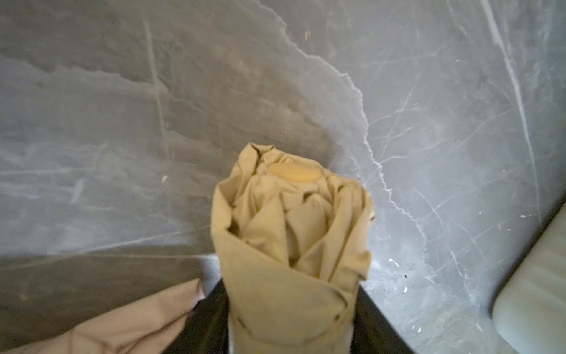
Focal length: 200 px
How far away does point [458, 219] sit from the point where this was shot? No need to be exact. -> 15 cm
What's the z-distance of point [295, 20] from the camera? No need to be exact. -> 9 cm
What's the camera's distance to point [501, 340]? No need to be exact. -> 22 cm
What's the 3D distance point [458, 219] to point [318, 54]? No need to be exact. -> 16 cm
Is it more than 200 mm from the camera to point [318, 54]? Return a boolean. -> False
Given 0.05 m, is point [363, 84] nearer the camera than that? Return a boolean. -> False
